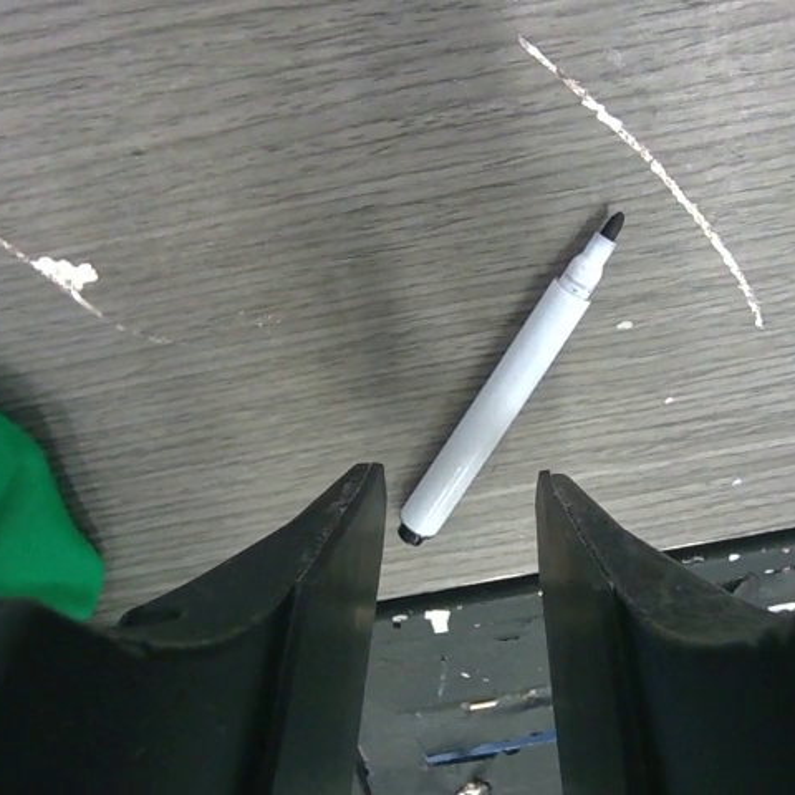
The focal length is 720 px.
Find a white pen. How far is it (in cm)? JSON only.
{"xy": [552, 322], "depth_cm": 14.6}
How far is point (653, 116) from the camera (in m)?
0.133
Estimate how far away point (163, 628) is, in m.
0.067
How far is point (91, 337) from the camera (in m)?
0.145
